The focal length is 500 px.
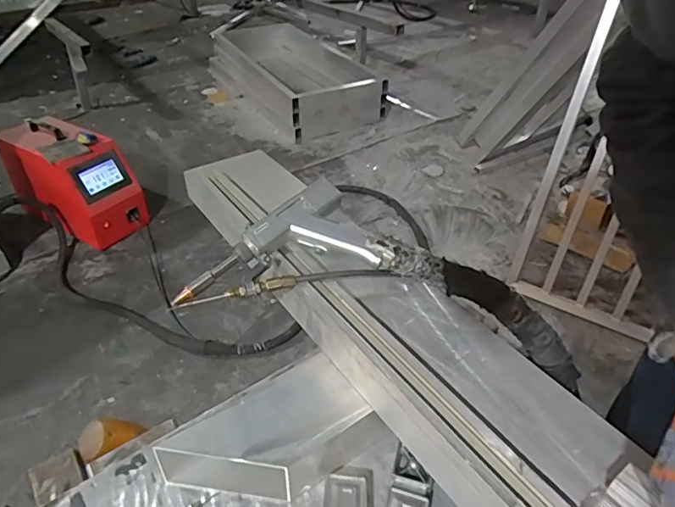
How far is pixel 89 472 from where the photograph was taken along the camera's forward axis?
0.607 metres

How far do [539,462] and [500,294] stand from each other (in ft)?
0.648

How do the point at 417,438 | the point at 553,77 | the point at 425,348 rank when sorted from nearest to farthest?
the point at 417,438
the point at 425,348
the point at 553,77

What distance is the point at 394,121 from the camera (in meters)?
2.638

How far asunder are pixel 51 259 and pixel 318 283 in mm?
1610

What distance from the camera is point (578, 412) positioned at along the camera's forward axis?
48.2cm

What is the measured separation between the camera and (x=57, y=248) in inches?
73.02

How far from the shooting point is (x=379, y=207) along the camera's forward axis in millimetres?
2033

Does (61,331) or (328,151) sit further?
(328,151)

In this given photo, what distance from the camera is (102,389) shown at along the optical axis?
1367 mm

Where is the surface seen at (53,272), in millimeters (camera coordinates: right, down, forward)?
(-1020, 68, 1755)

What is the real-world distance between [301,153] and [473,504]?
2.093 meters

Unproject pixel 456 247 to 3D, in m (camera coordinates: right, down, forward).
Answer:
(0.428, -0.020, 1.841)

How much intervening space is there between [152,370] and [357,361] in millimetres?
1067

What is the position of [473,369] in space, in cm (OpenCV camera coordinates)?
(13.6, 11.7, 51.8)

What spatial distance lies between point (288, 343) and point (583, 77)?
3.608 ft

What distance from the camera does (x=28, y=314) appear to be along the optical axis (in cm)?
159.0

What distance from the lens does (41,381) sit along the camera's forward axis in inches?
54.33

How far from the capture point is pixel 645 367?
0.614 m

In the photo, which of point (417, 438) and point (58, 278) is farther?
point (58, 278)

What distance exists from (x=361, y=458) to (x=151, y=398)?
963mm

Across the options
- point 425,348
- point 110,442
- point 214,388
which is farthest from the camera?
point 214,388

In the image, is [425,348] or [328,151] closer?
[425,348]
